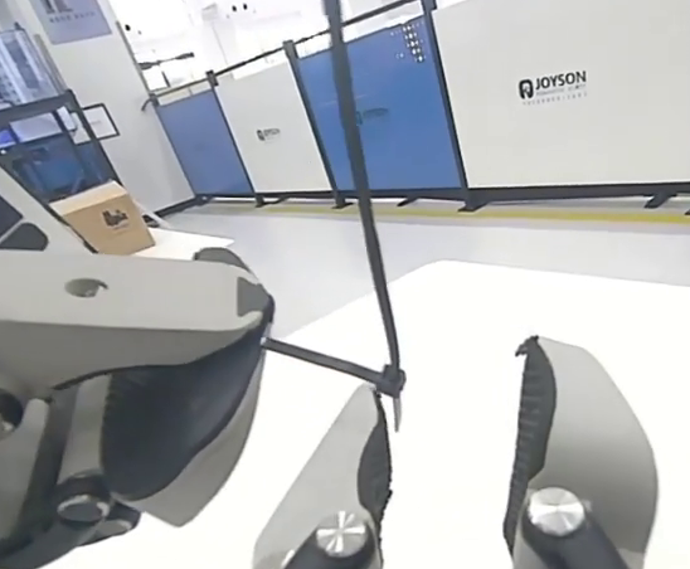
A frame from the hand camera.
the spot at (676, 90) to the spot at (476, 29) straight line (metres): 1.0
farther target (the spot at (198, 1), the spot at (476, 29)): spot at (198, 1)
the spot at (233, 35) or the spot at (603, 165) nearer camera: spot at (603, 165)
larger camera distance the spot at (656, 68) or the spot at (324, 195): spot at (324, 195)
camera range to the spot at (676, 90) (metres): 2.2
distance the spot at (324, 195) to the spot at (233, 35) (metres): 2.2
